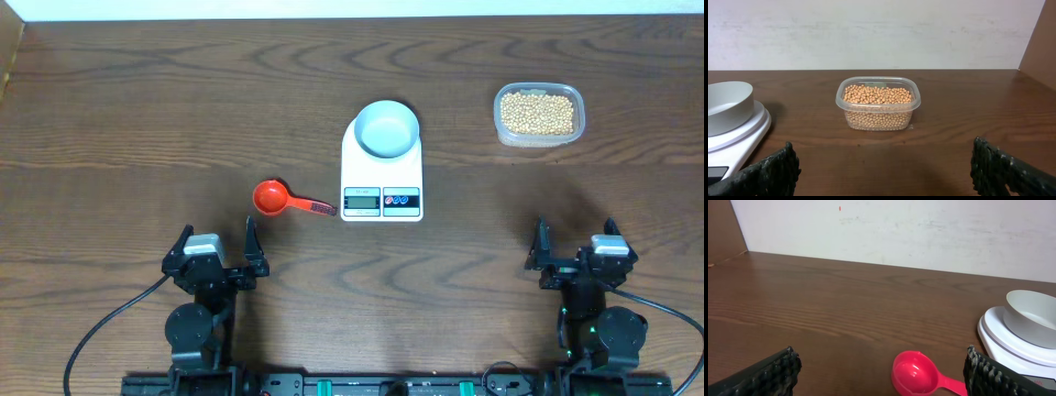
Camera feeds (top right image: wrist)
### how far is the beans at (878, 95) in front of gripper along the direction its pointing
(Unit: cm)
27.1 cm or so.

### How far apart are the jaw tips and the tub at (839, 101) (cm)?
Distance is 23.5 cm.

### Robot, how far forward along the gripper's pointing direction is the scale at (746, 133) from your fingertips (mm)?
Something like 163 mm.

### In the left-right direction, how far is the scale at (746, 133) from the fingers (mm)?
It comes to 222 mm left.

